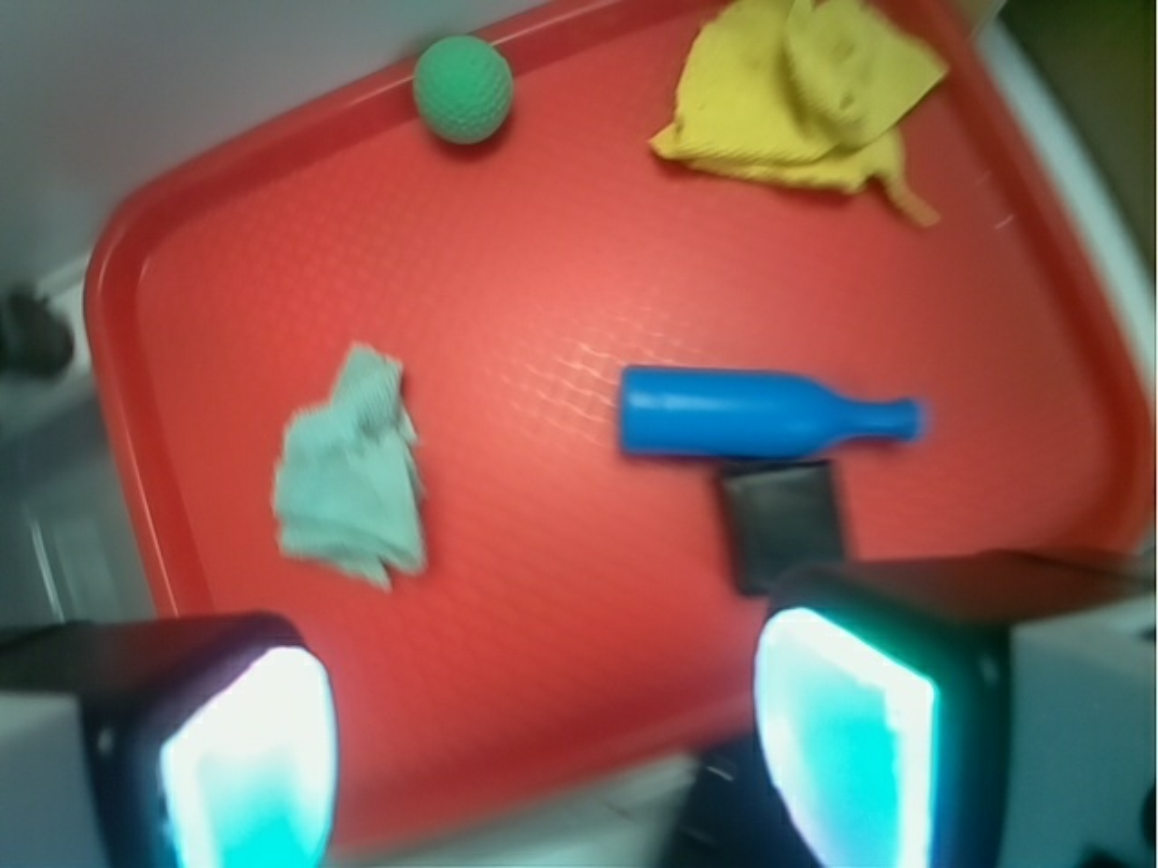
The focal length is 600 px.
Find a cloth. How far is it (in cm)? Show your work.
Pixel: (351, 472)
Opposite edges: (339, 372), (352, 576)
Span in the image = sqrt((352 - 339)**2 + (576 - 372)**2) = 204 px
Actual span ~ 8.6 cm
Distance from the camera = focal length * actual span / span in the image = 600 * 8.6 / 204 = 25.3 cm
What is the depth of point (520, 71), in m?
0.263
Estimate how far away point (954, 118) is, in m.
0.245
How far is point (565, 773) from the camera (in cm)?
22.8
